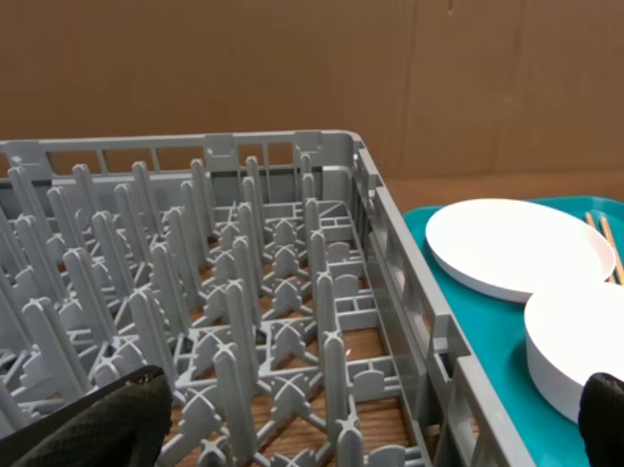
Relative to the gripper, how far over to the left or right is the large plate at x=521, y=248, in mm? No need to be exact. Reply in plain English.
153 millimeters to the right to line up with the large plate at x=521, y=248.
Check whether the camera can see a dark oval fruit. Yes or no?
No.
